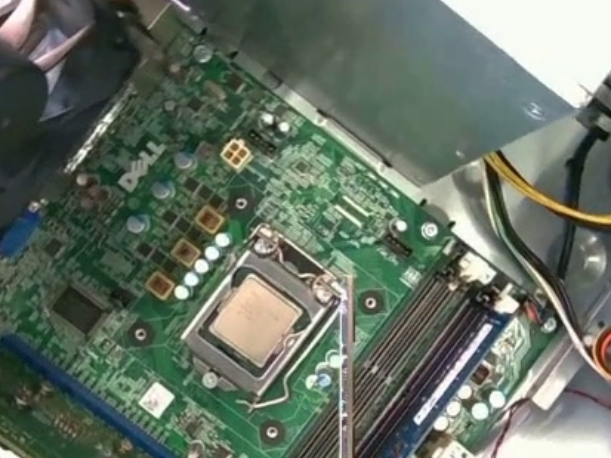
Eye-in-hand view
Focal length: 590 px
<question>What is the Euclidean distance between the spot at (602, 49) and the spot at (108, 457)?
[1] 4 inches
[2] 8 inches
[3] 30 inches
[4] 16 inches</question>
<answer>2</answer>
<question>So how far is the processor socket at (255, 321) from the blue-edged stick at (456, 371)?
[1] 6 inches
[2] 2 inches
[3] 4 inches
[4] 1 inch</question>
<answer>3</answer>
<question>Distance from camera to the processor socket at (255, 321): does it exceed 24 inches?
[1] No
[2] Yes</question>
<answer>1</answer>
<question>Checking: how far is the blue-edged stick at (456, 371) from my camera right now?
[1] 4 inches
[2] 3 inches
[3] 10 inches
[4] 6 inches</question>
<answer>3</answer>
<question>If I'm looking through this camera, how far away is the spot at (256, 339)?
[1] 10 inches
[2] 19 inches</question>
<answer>1</answer>
